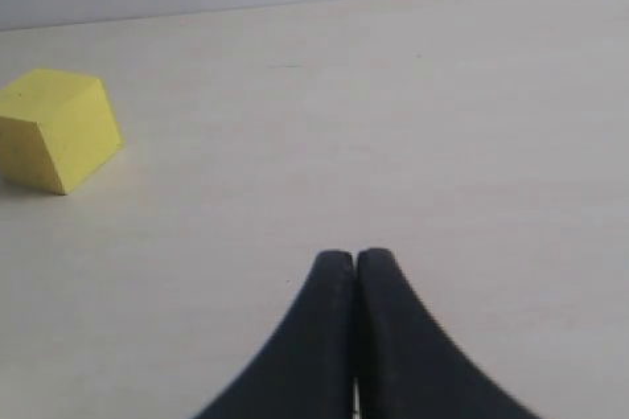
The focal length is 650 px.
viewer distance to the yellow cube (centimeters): 42.2
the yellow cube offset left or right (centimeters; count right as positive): -19.0
